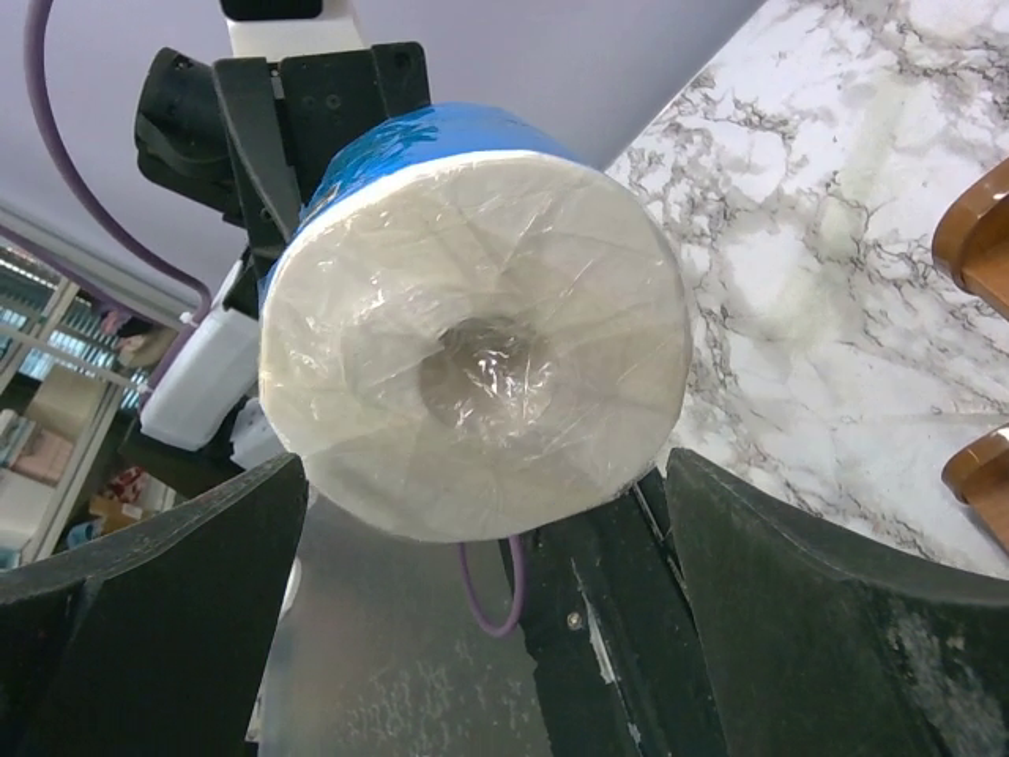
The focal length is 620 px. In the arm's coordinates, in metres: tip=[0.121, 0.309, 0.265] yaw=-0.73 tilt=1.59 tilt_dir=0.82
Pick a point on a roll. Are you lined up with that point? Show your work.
Roll: pixel (475, 354)
Going straight down, the gripper lands at: (876, 680)
Gap right in the image ≈ 0.012 m (as if seen from straight overhead; perspective puts the point's pixel left of the landing spot)
Gap up in the image ≈ 0.018 m
Image right, in the arm's axes = (cos(yaw), sin(yaw)) = (cos(-0.73), sin(-0.73)) = (0.745, -0.667)
Image up, in the arm's axes = (-sin(yaw), cos(yaw)) = (0.667, 0.745)
Move = gap right × image right + gap up × image up = 0.012 × (0.745, -0.667) + 0.018 × (0.667, 0.745) = (0.021, 0.005) m
Goal = tip + move = (0.121, 0.309) + (0.021, 0.005) = (0.142, 0.314) m
Distance to move = √(0.021² + 0.005²) = 0.022 m
Lined up (within 0.02 m)? 0.022 ≥ 0.02, so no
